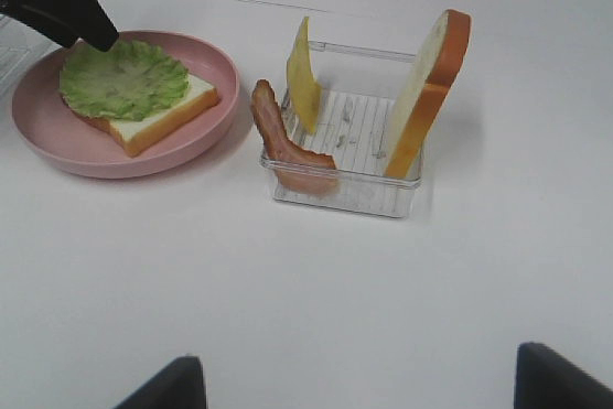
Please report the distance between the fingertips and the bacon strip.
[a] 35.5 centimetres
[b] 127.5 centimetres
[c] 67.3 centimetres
a
